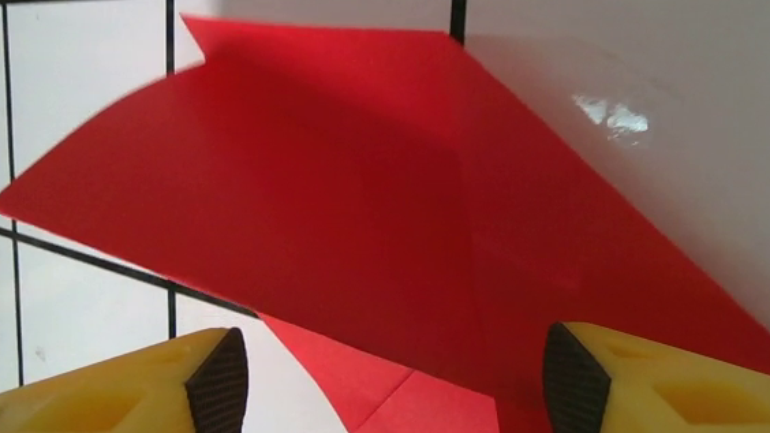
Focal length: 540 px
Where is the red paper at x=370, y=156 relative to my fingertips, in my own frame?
6 millimeters left, then 9 millimeters up, then 57 millimeters forward
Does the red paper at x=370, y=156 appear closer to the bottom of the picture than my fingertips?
no
